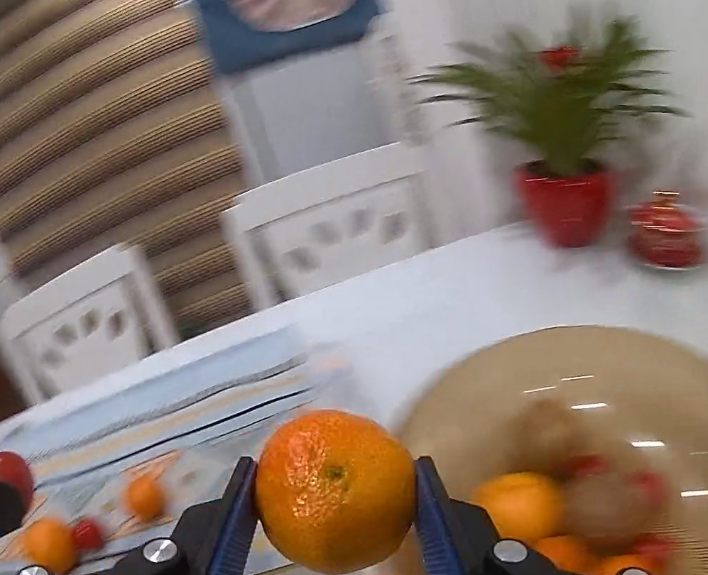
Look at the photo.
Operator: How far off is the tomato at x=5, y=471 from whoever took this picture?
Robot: 110 mm.
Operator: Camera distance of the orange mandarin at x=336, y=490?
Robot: 96 mm.
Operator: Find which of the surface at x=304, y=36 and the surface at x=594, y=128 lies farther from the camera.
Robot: The surface at x=304, y=36.
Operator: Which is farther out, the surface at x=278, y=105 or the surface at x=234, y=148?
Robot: The surface at x=234, y=148.
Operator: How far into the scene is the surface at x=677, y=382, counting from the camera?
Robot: 264 mm.
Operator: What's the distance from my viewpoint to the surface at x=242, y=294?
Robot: 1969 mm.
